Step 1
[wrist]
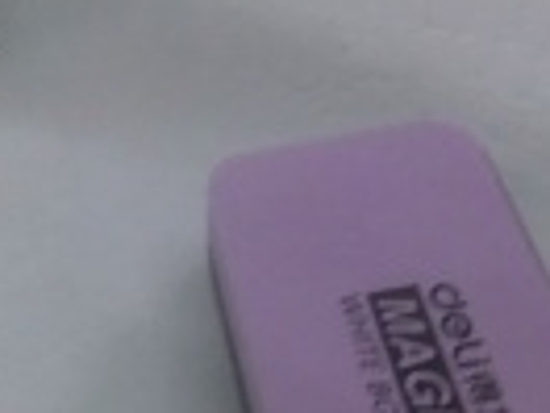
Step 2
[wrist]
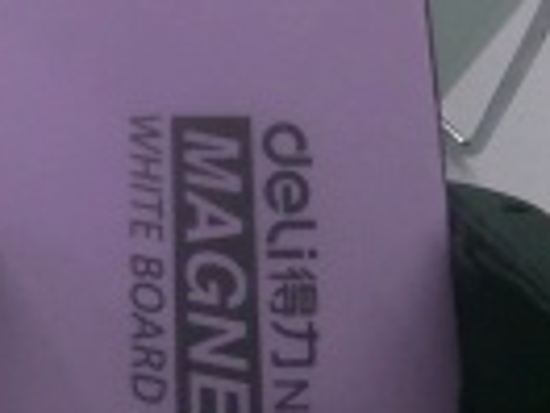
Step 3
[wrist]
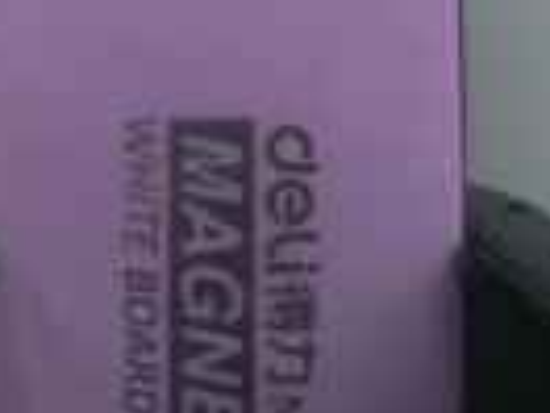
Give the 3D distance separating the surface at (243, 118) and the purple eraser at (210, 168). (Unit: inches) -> 0.2 in
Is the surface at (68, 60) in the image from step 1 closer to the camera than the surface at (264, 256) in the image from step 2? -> No
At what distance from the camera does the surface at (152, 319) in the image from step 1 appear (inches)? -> 6.9 in
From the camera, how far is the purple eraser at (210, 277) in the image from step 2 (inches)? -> 3.5 in
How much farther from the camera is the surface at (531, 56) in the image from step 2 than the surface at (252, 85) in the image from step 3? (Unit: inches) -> 6.1 in
